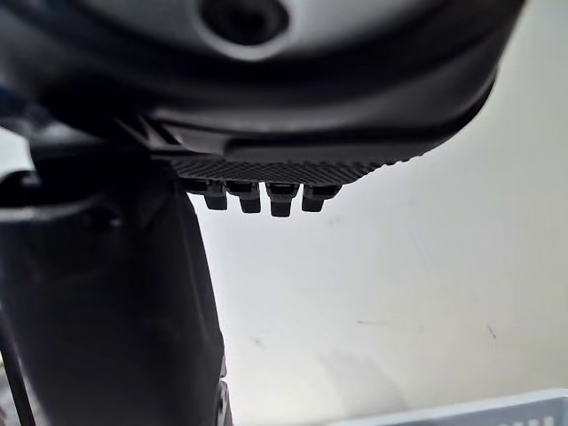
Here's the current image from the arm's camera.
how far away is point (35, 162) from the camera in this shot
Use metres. Approximately 0.048 metres
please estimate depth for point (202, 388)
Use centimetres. Approximately 6.8 centimetres
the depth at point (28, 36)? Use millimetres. Approximately 39 millimetres
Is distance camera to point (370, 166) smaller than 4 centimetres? No
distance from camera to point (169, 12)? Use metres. Approximately 0.039 metres
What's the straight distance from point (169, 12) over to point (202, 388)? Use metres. Approximately 0.079 metres
